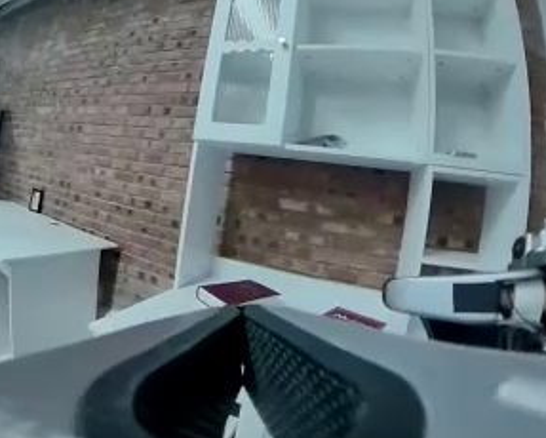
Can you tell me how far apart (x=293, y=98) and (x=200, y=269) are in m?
0.692

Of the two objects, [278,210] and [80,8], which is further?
[80,8]

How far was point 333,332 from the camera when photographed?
96mm

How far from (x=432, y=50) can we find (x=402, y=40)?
0.286m

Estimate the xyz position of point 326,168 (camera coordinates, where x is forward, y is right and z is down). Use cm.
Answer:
(106.6, 20.2, -18.5)

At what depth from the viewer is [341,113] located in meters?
0.969

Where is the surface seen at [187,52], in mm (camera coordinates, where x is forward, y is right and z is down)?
(1182, -403, -797)

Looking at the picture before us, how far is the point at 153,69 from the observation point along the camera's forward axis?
123.9 cm

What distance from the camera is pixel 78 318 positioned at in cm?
116.1

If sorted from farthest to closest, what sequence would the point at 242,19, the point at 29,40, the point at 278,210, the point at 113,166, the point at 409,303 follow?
the point at 29,40
the point at 113,166
the point at 278,210
the point at 242,19
the point at 409,303

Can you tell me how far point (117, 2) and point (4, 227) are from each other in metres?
1.491

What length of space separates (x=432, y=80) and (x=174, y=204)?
109.1cm

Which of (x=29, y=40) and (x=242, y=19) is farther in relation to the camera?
(x=29, y=40)

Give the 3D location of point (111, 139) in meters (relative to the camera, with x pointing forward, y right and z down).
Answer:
(1.326, -0.855, -0.398)

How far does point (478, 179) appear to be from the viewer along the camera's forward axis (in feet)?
2.378

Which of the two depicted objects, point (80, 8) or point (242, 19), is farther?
point (80, 8)

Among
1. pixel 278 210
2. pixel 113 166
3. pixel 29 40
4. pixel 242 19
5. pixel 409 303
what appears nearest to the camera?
pixel 409 303

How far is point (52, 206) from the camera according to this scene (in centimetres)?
147.2

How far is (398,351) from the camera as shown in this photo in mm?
78

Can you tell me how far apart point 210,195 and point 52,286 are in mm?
769

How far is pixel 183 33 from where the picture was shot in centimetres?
118.4

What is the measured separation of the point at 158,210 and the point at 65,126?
0.921 metres

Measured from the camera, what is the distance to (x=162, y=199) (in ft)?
4.114
